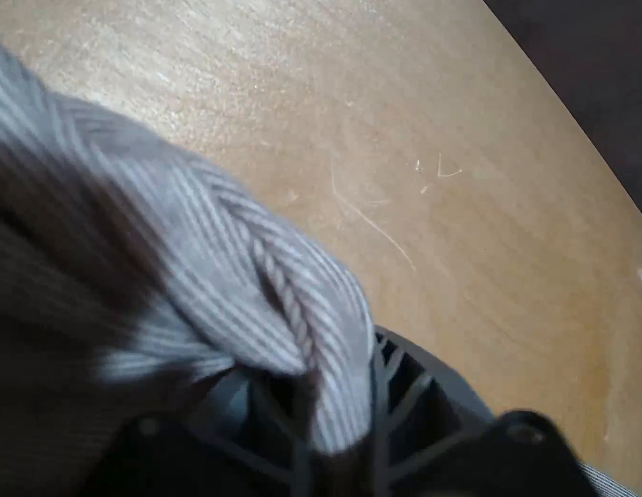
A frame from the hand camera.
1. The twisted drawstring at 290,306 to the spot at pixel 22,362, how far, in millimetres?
About 55 mm
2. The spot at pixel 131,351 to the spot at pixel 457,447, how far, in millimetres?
About 69 mm
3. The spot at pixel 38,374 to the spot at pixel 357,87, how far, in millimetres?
About 131 mm
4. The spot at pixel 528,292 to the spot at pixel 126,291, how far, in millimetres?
About 168 mm
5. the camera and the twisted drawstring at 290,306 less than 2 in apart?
No
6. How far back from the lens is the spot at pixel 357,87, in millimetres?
About 163 mm
